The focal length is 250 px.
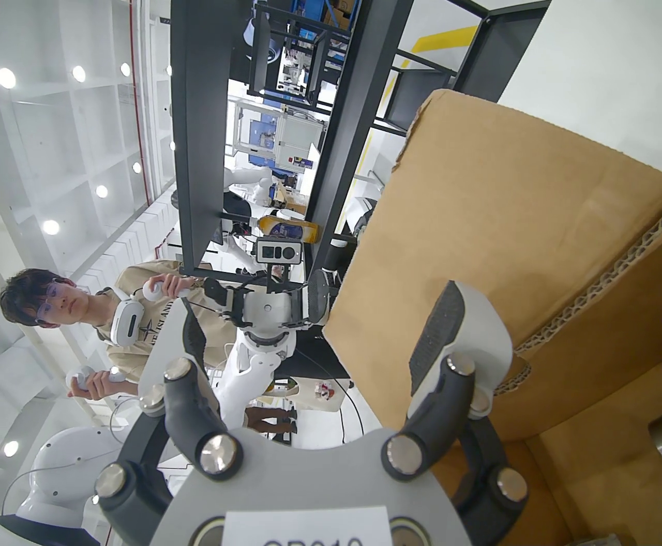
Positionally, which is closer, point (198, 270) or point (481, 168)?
point (481, 168)

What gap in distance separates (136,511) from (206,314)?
0.884 metres

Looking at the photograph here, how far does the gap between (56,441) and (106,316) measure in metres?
0.605

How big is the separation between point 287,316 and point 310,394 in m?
1.210

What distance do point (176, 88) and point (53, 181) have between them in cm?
454.1

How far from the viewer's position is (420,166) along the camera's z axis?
5.74 inches

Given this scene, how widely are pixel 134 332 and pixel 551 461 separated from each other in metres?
1.020

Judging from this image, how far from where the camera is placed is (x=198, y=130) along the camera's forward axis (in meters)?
0.501

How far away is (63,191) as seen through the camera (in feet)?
10.723

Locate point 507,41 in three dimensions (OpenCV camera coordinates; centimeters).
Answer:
(45.1, -57.2, 53.1)

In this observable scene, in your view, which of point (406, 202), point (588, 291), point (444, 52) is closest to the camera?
point (588, 291)

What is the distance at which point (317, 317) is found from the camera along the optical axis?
26.3 cm

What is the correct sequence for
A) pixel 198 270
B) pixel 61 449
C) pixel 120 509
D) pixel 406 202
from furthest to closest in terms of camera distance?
pixel 198 270, pixel 61 449, pixel 406 202, pixel 120 509

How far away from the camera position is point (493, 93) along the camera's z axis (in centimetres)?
56.8

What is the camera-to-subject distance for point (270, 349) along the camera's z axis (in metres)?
0.372

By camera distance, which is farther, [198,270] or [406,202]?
[198,270]

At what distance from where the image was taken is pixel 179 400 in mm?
67

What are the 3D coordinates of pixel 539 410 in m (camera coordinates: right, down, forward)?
(0.161, 0.099, 0.174)

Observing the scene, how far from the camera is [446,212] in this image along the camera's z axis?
0.136m

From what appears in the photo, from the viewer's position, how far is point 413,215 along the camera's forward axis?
153 millimetres

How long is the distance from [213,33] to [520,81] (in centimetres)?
55.8

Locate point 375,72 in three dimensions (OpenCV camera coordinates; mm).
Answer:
(92, -349, 407)

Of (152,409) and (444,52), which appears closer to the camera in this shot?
(152,409)
